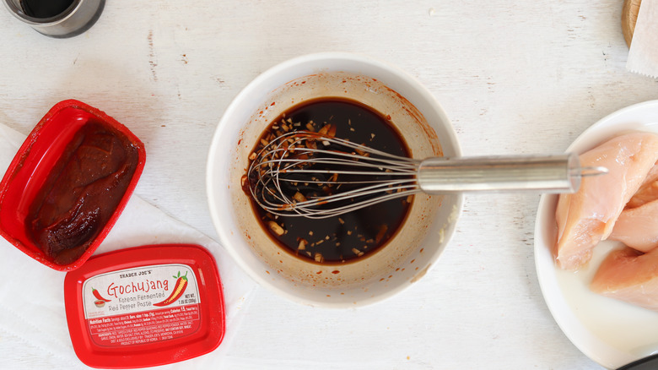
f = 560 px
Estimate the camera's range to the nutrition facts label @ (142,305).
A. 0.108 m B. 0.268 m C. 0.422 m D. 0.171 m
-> C
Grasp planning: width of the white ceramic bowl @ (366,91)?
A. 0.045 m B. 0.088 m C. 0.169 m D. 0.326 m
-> C
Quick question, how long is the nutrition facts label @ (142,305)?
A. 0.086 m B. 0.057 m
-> A
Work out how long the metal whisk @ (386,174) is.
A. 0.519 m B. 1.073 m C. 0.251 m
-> C
